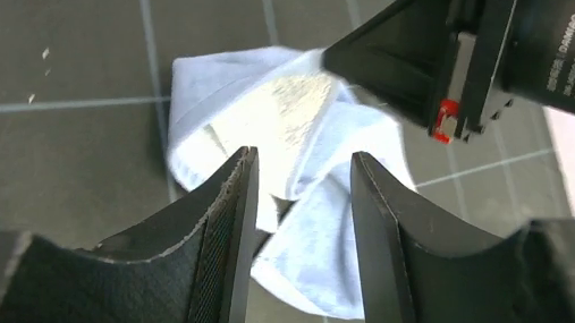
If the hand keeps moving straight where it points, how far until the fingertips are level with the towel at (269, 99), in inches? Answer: Approx. 4.6 inches
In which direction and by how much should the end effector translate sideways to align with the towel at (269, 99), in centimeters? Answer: 2.6 centimeters left
